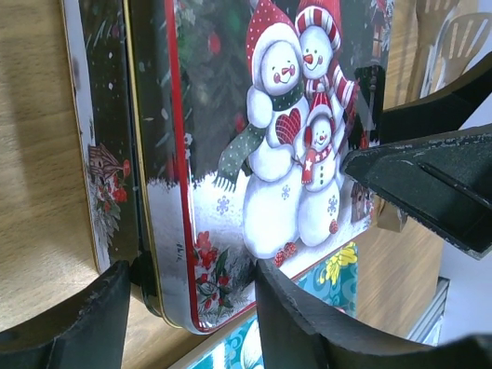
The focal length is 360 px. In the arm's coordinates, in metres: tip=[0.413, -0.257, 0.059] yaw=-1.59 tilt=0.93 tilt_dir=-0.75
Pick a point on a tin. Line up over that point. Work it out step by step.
Tin: pixel (221, 159)
Going straight down, the gripper lands at: (193, 269)
Error right in the image ≈ 0.000 m
Error up in the image ≈ 0.045 m
Image right, in the arm's axes = (cos(yaw), sin(yaw)) = (cos(-1.59), sin(-1.59)) = (-0.019, -1.000)
Image up, in the arm's axes = (-sin(yaw), cos(yaw)) = (1.000, -0.019)
Move = error right · image right + error up · image up = 0.000 · (-0.019, -1.000) + 0.045 · (1.000, -0.019) = (0.045, -0.001) m
Target = tip + move = (0.413, -0.257) + (0.045, -0.001) = (0.458, -0.258) m
Length of the move = √(0.045² + (-0.001)²) = 0.045 m
Already lined up (within 0.02 m)? 0.045 ≥ 0.02, so no
